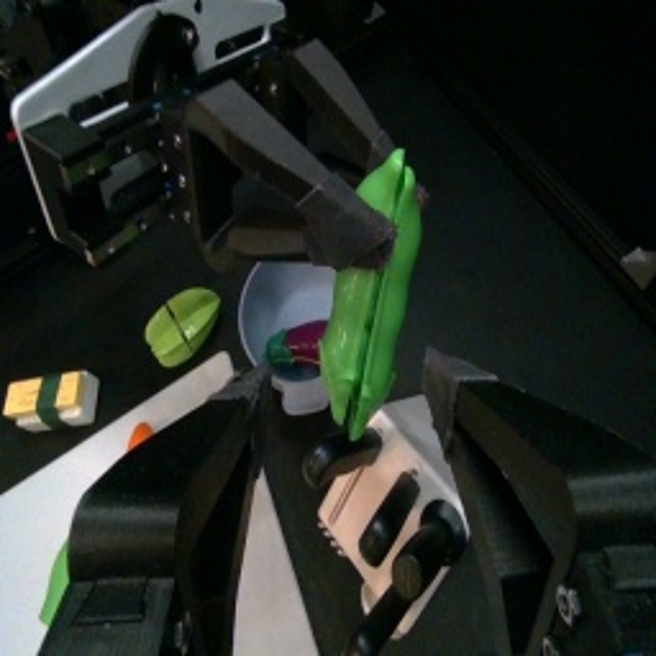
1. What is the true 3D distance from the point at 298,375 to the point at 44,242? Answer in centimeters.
Straight line: 40.7 centimeters.
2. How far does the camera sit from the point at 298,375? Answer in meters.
Its depth is about 0.400 meters.
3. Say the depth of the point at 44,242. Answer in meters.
That's 0.545 meters.
